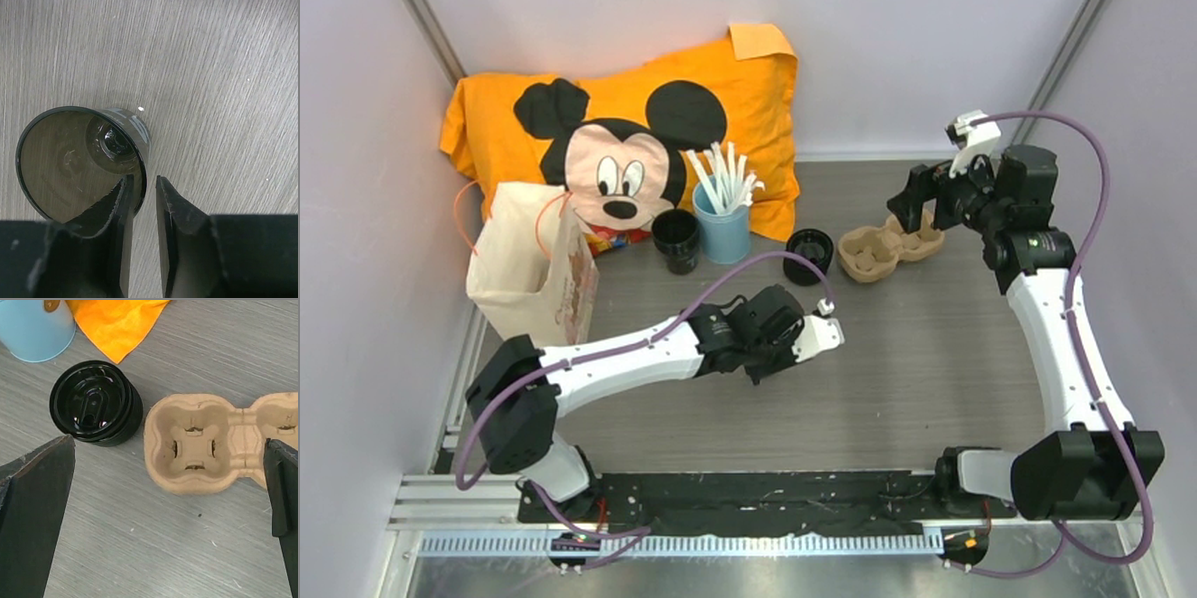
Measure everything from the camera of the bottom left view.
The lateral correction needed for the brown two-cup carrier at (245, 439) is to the right.
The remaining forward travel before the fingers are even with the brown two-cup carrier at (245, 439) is 0.130m.
